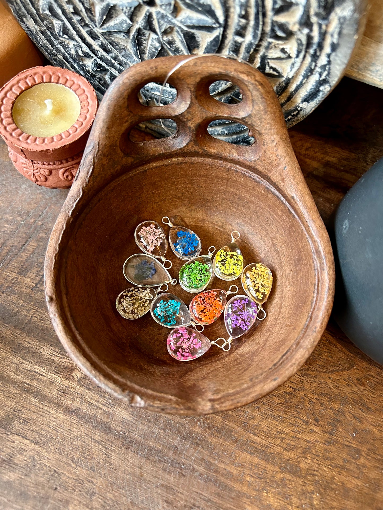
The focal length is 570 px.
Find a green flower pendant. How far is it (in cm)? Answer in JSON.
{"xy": [197, 272], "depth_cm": 26.3}
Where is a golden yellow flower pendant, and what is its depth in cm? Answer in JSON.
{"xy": [229, 260], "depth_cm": 26.3}
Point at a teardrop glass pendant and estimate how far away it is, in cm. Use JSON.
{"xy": [146, 271], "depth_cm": 26.3}
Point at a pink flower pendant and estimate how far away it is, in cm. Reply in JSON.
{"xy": [187, 343], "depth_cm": 24.8}
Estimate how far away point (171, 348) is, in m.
0.249
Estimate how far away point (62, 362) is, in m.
0.261
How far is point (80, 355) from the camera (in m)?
0.213
